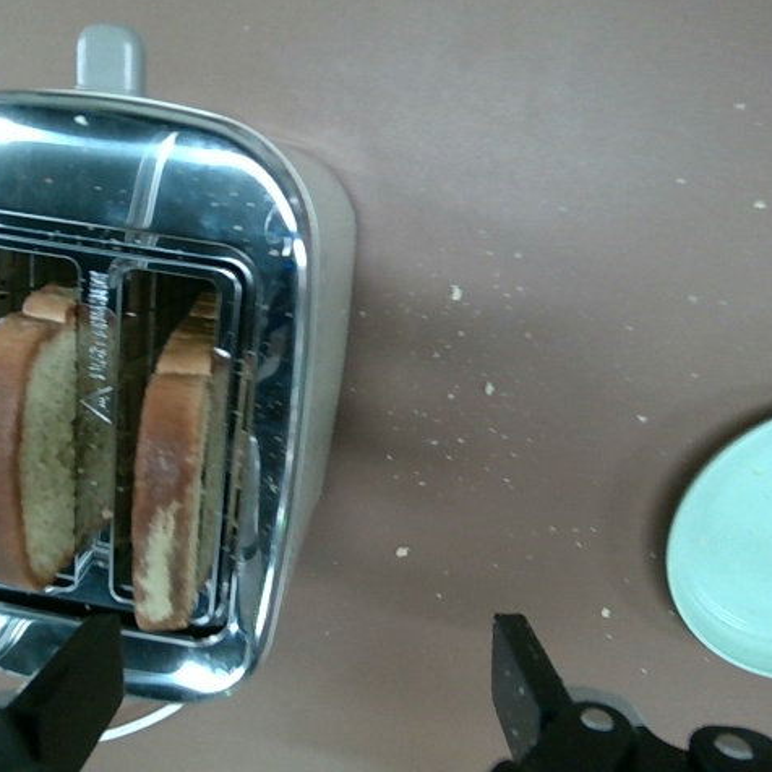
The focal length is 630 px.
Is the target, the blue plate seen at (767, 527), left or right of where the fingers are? right
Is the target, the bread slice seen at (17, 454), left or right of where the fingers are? left
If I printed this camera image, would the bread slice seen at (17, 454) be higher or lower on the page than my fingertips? Higher.
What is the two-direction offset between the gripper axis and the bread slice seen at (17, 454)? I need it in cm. left by 9, then up by 4
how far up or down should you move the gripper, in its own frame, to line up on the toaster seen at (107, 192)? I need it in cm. up by 12
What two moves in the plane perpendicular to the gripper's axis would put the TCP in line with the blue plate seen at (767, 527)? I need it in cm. right by 29, then down by 5
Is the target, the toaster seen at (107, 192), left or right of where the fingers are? left
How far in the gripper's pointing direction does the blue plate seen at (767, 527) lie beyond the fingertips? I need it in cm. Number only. 24
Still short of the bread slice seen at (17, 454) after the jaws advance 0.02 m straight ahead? Yes.
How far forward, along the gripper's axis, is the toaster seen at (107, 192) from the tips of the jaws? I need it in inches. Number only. 2
